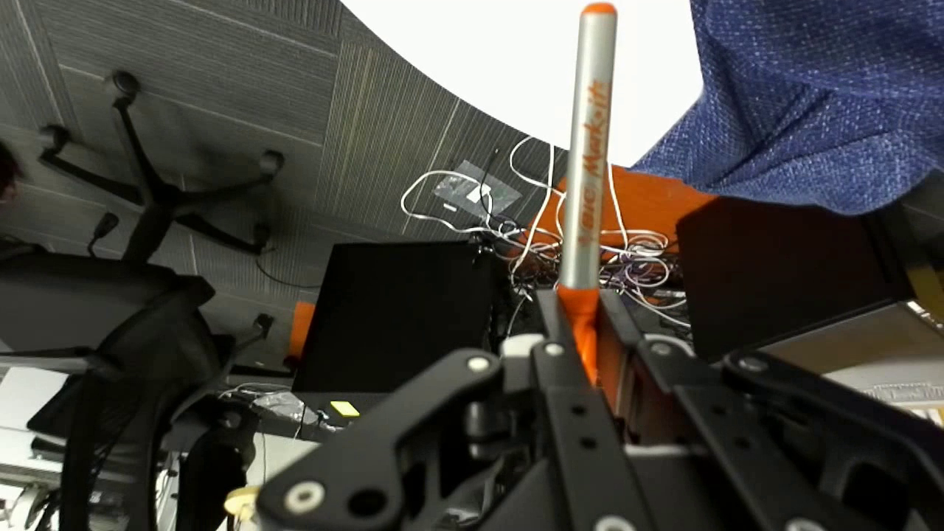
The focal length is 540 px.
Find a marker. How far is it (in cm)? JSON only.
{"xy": [590, 162], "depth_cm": 15.1}
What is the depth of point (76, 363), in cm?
103.7
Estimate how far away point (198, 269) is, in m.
2.049
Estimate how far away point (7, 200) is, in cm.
174.4
